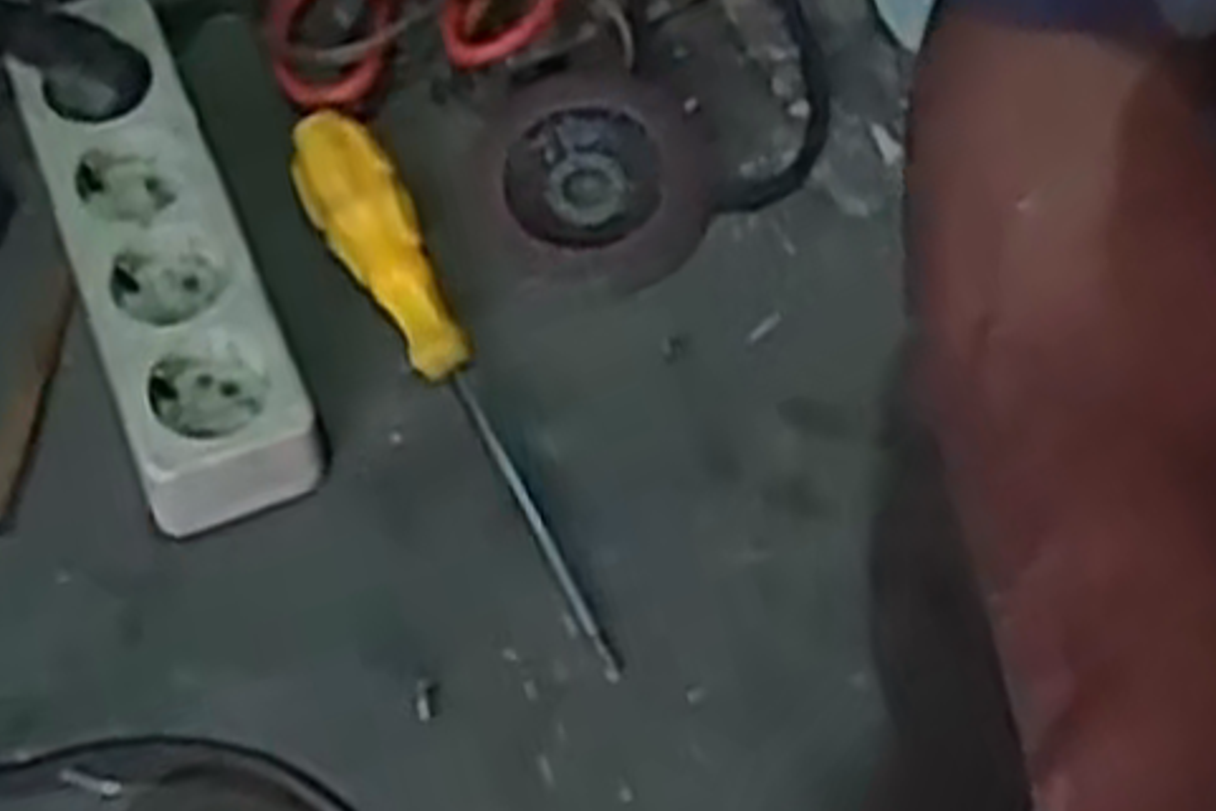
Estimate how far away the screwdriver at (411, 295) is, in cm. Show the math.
Edge pixels: (328, 110), (613, 679)
Real size across the line of sight ~ 21.0 cm
Size in pixels = sqrt((613 - 328)**2 + (679 - 110)**2) = 636 px
Focal length ~ 2000 px
Distance from the camera = focal length * real size / size in pixels = 2000 * 21.0 / 636 = 66.0 cm
